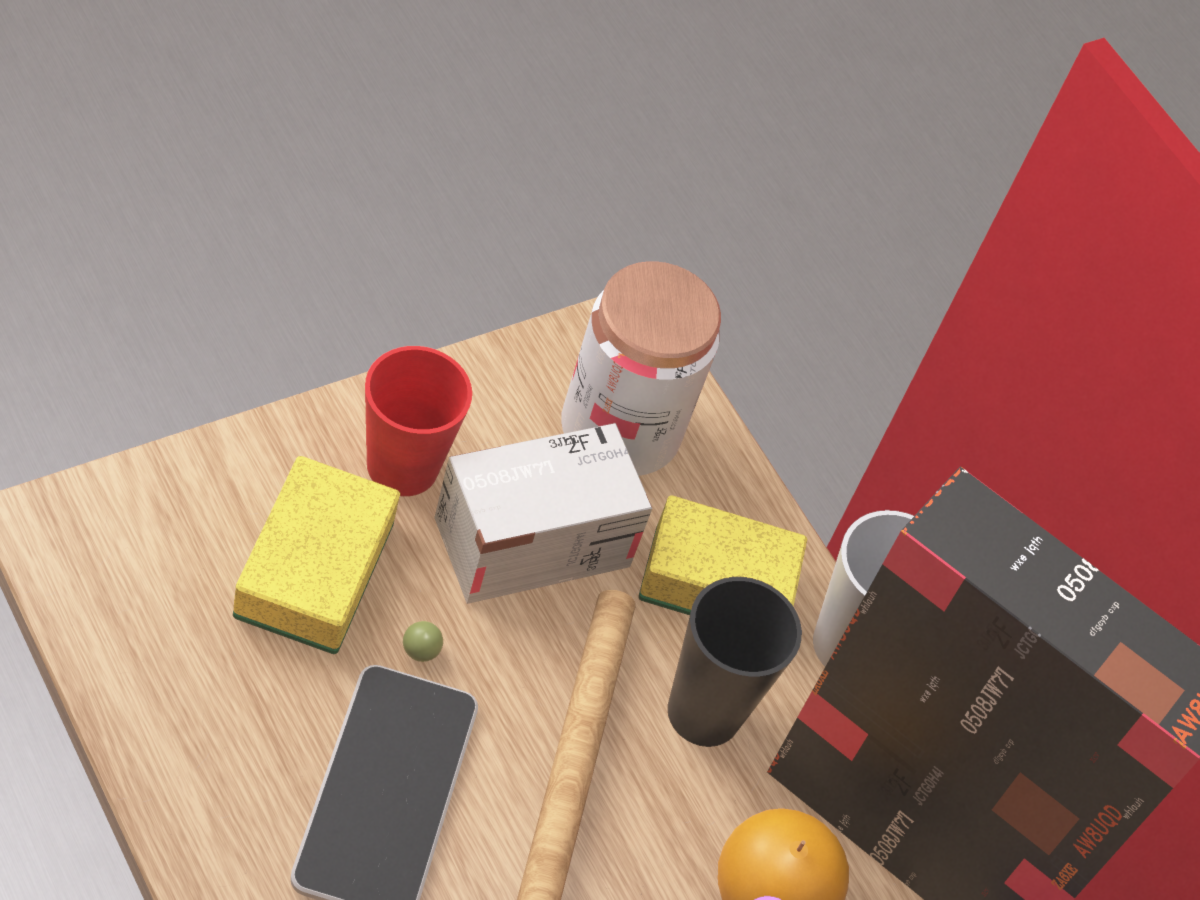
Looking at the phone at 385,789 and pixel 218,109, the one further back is pixel 218,109.
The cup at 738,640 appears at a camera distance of 4.6 feet.
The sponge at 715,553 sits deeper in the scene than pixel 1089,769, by 0.8 feet.
